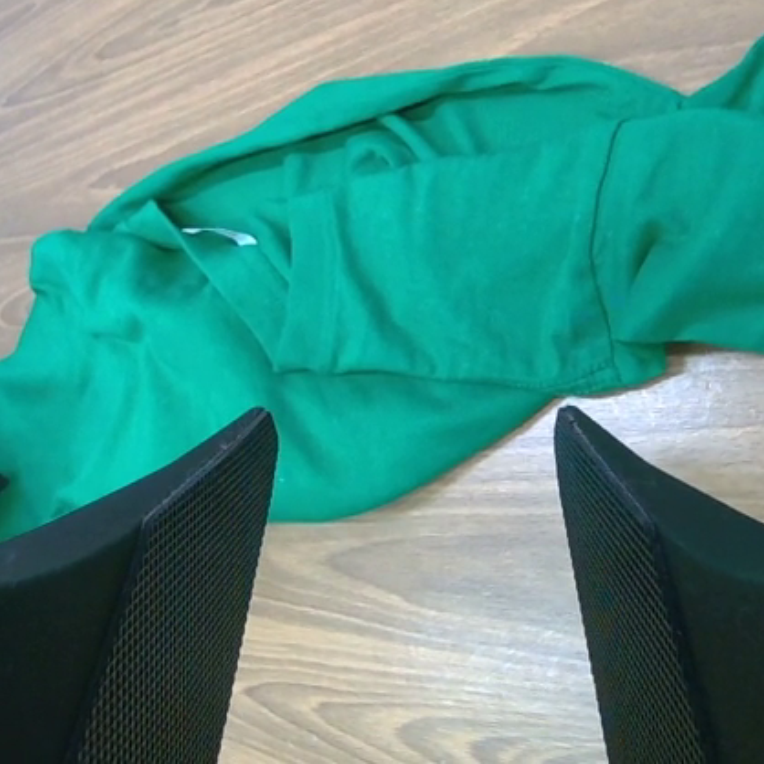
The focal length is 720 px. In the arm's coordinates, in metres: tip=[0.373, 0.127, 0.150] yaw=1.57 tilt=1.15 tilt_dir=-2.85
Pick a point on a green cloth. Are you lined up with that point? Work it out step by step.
Green cloth: at (432, 253)
Going straight down, the gripper lands at: (625, 441)
Error right in the picture: about -0.066 m
Error up in the picture: about 0.077 m
Picture right, in the arm's axes = (cos(yaw), sin(yaw)) = (cos(1.57), sin(1.57)) = (0.001, 1.000)
Picture up, in the arm's axes = (-sin(yaw), cos(yaw)) = (-1.000, 0.001)
Move = error right * picture right + error up * picture up = -0.066 * (0.001, 1.000) + 0.077 * (-1.000, 0.001) = (-0.077, -0.066) m
Target = tip + move = (0.373, 0.127) + (-0.077, -0.066) = (0.296, 0.061) m
Length of the move = sqrt((-0.077)^2 + (-0.066)^2) = 0.101 m
Lined up (within 0.02 m)? 0.101 >= 0.02, so no
